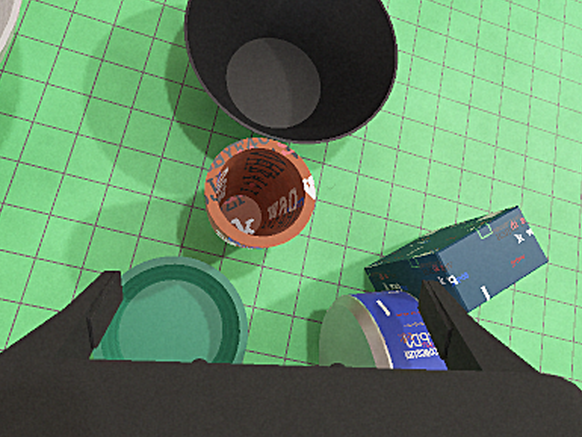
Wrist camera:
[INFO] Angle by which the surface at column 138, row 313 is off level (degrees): 0
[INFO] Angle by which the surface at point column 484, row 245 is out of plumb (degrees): 90
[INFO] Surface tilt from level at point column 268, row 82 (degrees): 0
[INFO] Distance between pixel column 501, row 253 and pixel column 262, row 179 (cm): 11.6
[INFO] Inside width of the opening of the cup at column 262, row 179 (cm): 3.9
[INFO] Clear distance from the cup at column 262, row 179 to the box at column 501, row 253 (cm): 5.3
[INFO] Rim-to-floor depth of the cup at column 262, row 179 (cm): 5.6
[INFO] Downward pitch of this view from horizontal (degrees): 71
